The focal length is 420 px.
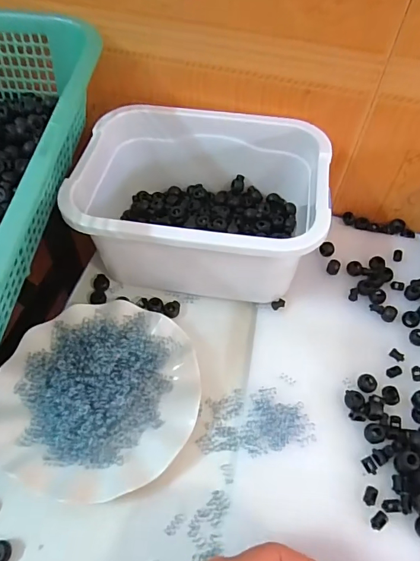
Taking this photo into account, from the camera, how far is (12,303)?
0.327 metres

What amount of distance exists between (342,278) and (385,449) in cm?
18.7

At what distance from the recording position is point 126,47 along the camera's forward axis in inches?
18.03

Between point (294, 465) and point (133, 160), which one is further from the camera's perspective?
point (133, 160)

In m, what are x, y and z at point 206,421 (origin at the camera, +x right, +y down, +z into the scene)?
(-0.003, 0.132, 0.395)

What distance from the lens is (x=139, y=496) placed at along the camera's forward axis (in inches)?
14.16

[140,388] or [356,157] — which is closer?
[140,388]

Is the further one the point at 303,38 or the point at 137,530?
the point at 303,38

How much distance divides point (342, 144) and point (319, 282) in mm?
159

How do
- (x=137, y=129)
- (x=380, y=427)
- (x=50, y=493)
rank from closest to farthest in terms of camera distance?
(x=50, y=493)
(x=380, y=427)
(x=137, y=129)

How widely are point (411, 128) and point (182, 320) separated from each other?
319mm

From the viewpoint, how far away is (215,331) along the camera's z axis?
0.450 metres

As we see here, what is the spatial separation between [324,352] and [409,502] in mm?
146

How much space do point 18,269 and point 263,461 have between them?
0.856 ft

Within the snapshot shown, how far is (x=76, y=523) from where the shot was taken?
34.4cm

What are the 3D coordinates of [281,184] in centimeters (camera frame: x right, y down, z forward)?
(8.8, -11.8, 51.8)

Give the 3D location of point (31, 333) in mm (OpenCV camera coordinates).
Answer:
(-177, 53, 415)

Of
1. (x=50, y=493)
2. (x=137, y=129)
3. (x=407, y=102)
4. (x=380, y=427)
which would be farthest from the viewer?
(x=137, y=129)

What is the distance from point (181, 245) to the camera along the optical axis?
37.7 centimetres

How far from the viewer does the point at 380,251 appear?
0.504 m

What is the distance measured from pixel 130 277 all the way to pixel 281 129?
0.234m

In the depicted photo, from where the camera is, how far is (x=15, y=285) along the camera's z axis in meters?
0.327

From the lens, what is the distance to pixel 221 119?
1.542 ft
